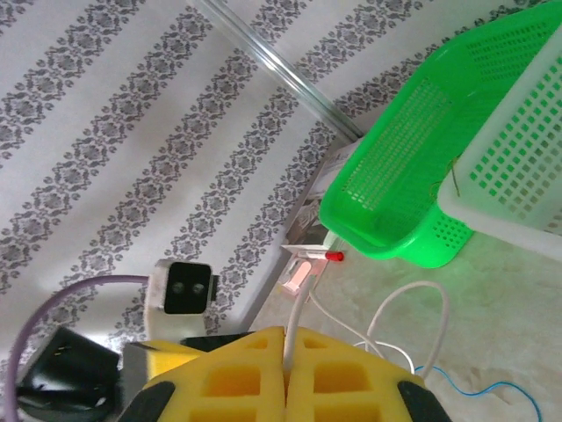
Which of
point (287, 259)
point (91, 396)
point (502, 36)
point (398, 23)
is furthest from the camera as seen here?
point (287, 259)

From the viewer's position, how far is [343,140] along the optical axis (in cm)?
93.4

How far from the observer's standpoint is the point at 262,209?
846 mm

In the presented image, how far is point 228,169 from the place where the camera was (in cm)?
81.0

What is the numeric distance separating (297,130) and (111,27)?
0.461m

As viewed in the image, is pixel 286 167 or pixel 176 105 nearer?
pixel 176 105

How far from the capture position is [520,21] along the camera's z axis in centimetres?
44.0

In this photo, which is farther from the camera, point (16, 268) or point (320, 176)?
point (320, 176)

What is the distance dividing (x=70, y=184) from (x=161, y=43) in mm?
355

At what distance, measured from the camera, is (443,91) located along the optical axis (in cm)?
58.9

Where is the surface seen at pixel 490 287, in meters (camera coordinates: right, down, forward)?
(0.225, 0.078, 0.368)

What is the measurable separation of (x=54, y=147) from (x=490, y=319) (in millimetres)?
764

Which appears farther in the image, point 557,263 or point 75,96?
point 75,96

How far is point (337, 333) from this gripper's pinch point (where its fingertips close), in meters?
0.459

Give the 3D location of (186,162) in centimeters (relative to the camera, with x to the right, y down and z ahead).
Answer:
(-21.1, -11.7, 77.0)

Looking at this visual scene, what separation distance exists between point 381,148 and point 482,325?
1.099 feet

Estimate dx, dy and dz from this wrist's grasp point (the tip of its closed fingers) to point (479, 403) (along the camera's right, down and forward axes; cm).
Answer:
(18.0, 13.7, 21.9)

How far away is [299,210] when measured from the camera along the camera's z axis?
88.4cm

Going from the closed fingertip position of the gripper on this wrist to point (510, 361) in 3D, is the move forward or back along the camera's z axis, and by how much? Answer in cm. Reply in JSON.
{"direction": "forward", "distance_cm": 21.9}

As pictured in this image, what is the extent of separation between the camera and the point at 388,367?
69 mm

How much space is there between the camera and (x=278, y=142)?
862 mm

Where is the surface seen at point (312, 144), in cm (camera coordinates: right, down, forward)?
(8.1, -18.2, 90.1)

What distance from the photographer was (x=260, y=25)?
2.540 ft

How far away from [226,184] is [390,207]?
15.25 inches

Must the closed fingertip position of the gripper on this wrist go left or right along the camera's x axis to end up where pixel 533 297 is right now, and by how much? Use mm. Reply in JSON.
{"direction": "right", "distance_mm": 241}

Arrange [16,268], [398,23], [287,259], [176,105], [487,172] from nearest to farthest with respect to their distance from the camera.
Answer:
[487,172], [398,23], [16,268], [176,105], [287,259]

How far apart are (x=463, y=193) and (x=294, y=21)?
0.548 meters
